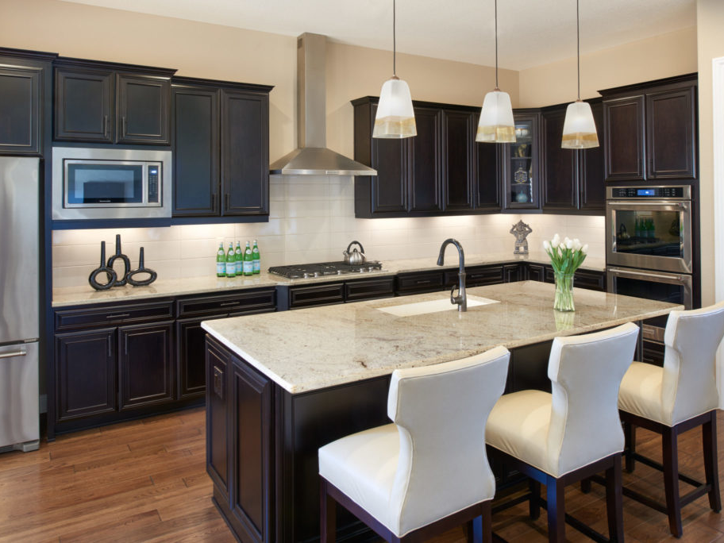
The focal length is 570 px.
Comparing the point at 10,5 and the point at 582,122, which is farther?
the point at 10,5

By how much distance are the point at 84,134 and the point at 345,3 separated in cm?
212

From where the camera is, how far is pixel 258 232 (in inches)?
204

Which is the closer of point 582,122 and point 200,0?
point 582,122

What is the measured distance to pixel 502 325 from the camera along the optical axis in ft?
9.10

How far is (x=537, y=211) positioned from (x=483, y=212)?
59cm

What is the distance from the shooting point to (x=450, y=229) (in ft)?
20.9

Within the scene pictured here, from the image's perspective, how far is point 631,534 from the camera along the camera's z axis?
265 cm

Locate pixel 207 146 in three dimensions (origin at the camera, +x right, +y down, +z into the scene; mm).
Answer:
(-1212, -983, 4544)

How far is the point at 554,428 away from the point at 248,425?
4.06ft

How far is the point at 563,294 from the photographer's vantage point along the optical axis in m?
3.13

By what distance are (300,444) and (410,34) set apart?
421 cm

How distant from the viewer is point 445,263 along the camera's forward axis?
573cm

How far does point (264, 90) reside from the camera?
478 centimetres

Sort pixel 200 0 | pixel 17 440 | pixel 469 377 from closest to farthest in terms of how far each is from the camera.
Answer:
pixel 469 377 < pixel 17 440 < pixel 200 0

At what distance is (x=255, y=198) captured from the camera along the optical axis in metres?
4.82

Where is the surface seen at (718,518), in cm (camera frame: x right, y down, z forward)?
(173, 120, 276)

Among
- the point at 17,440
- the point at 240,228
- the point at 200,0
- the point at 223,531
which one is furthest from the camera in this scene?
the point at 240,228

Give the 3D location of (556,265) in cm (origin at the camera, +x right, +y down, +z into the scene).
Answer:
(106, -3, 312)

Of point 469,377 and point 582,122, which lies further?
point 582,122

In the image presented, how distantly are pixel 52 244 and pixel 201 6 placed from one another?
83.2 inches

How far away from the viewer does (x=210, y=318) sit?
438cm

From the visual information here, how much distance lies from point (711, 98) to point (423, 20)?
7.62 ft
